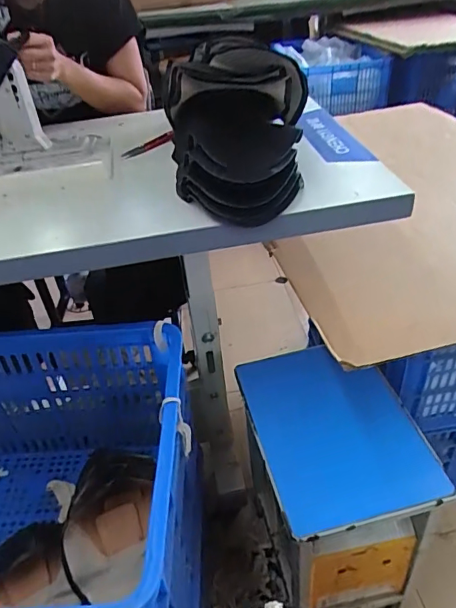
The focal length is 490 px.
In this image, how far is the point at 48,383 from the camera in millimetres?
822

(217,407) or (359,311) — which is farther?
(217,407)

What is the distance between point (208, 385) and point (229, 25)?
5.490 feet

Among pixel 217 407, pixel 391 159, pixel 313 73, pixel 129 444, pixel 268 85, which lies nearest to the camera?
pixel 268 85

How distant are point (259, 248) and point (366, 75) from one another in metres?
0.845

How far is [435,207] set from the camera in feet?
3.095

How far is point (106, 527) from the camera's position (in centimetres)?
76.5

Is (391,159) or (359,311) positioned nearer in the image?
(359,311)

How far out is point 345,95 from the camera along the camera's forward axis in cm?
194.0

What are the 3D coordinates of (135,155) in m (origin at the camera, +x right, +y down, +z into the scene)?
(-0.151, -0.240, 0.789)

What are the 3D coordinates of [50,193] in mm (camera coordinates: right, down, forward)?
(-280, -175, 769)

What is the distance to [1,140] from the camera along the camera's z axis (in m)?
0.858

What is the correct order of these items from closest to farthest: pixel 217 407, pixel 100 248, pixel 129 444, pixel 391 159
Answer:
pixel 100 248 < pixel 129 444 < pixel 217 407 < pixel 391 159

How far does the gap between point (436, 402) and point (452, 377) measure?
0.067 meters

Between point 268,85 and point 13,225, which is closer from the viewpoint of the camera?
point 268,85

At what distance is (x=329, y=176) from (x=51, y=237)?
461mm

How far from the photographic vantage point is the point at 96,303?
1596mm

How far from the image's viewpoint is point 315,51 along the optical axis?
210.2 centimetres

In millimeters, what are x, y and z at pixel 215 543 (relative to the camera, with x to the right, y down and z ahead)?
(-26, 505, 1028)

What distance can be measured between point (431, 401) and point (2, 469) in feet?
2.613

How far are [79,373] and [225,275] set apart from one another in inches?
37.90

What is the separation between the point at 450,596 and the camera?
944mm

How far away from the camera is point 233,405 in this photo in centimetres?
136.5
